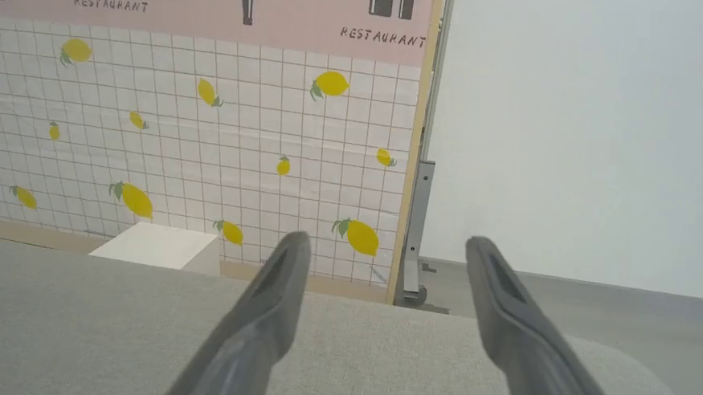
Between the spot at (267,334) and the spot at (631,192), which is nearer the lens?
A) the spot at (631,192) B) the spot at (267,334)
B) the spot at (267,334)

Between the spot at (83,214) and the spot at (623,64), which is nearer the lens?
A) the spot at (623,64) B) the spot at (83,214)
A) the spot at (623,64)

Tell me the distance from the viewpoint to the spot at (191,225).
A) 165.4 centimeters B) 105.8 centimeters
B) 105.8 centimeters

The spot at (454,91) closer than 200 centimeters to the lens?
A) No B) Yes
B) Yes

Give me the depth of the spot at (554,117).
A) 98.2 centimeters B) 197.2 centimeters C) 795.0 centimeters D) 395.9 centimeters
A) 98.2 centimeters

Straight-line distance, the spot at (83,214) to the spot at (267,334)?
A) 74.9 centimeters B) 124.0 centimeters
B) 124.0 centimeters

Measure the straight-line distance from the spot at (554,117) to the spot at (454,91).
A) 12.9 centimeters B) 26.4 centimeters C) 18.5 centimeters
B) 26.4 centimeters

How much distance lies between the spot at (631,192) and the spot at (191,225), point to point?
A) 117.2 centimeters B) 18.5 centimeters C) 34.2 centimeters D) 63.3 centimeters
A) 117.2 centimeters

